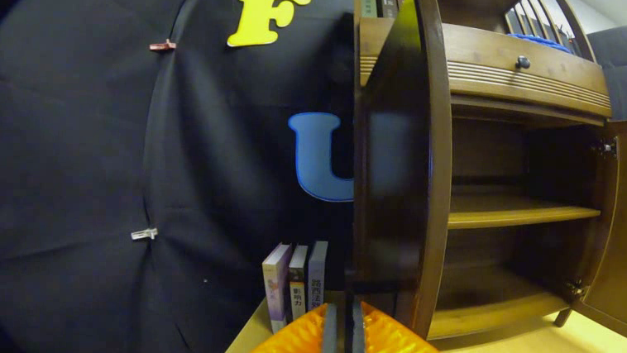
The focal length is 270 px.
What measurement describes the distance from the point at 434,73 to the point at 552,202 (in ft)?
2.106

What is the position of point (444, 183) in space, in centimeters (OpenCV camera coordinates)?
(5.7, 0.4, 10.5)

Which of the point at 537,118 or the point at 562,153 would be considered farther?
the point at 562,153

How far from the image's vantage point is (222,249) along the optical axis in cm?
85.9

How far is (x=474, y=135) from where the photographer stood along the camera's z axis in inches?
26.32

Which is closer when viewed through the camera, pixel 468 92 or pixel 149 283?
pixel 468 92

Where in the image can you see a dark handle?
[523,63]

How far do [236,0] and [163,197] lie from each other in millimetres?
873

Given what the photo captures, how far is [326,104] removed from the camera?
788 millimetres

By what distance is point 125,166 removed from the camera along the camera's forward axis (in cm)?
67.8

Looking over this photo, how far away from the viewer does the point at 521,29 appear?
0.546 meters

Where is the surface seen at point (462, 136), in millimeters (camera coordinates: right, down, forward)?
(431, -134, 674)

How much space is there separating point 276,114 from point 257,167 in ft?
0.651

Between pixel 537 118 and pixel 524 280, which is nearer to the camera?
pixel 537 118

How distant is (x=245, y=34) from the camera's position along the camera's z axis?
78.7 cm

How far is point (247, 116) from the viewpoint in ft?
2.668

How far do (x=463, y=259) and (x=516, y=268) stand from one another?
0.203 meters

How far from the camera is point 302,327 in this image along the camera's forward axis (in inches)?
4.15
